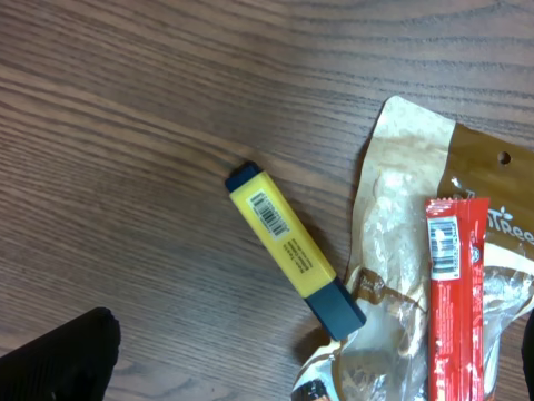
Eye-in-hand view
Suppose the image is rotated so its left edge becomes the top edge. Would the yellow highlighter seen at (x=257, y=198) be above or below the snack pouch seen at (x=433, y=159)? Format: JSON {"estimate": "above"}
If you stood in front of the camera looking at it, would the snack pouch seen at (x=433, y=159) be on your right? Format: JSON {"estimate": "no"}
